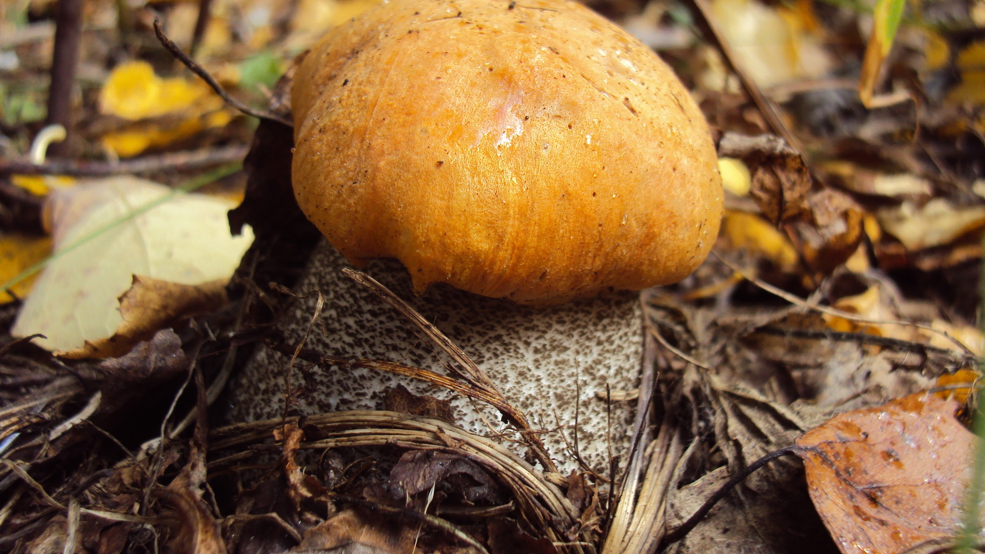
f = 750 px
- the dried leaf fragment at pixel (152,313) long side: 0.032 m.
- the mushroom stem at pixel (486,332) distance from viewpoint: 0.122 m.
- camera range to the dried leaf fragment at pixel (152,313): 0.137 m.
- distance camera to the thin twig at pixel (832,309): 0.151 m.
